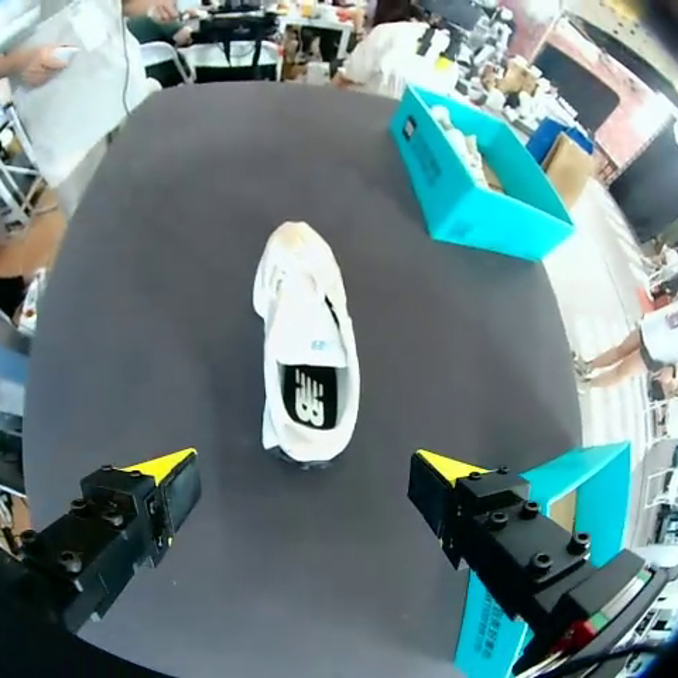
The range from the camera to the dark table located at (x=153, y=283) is 36.3 cm.
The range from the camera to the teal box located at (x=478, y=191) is 32.8 cm.
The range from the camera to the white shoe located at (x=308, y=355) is 26.5 cm.
